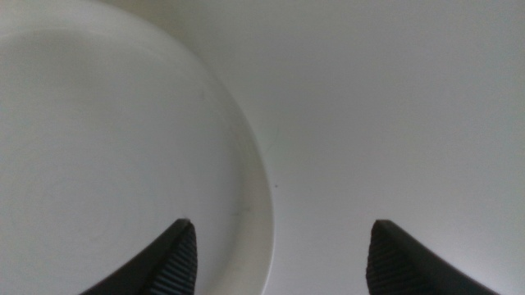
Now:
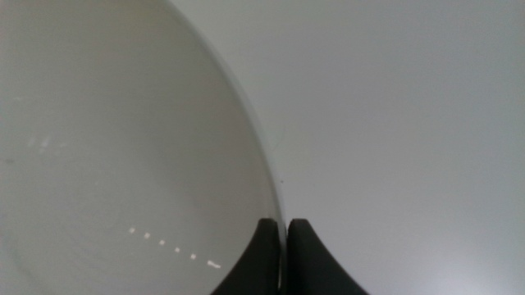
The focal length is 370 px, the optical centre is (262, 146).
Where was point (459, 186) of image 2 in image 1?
[470, 195]
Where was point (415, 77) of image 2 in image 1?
[424, 75]
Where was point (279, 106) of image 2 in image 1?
[271, 108]
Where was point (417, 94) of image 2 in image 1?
[425, 94]
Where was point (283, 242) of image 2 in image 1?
on the gripper
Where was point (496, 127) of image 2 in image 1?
[512, 130]
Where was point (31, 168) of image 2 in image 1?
out of view
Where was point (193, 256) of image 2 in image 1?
hidden
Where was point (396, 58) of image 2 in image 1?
[403, 53]
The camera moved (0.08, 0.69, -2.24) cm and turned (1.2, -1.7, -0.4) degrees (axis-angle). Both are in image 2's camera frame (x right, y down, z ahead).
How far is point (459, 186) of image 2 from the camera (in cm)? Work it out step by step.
Same point in image 1: (470, 195)
Lens distortion: small
Without the rotation = (470, 195) rotated by (-1.2, 1.7, 0.4) degrees = (485, 205)
Shift in x = 485 − 459 = 26 px
Pixels from centre = 485 − 262 = 223 px
Depth = (focal length × move right − pixels from centre × move ahead) ÷ shift = (370 × 0.08 − 223 × (-2.24)) ÷ 26 = (29.6 − (-499.52)) ÷ 26 = 529.12 ÷ 26 = 20.4 cm
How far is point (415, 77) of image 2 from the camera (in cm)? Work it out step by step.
Same point in image 1: (424, 75)
Lens distortion: small
Without the rotation = (424, 75) rotated by (-1.2, 1.7, 0.4) degrees = (437, 83)
Shift in x = 437 − 415 = 22 px
Pixels from centre = 437 − 262 = 175 px
Depth = (focal length × move right − pixels from centre × move ahead) ÷ shift = (370 × 0.08 − 175 × (-2.24)) ÷ 22 = (29.6 − (-392)) ÷ 22 = 421.6 ÷ 22 = 19.2 cm
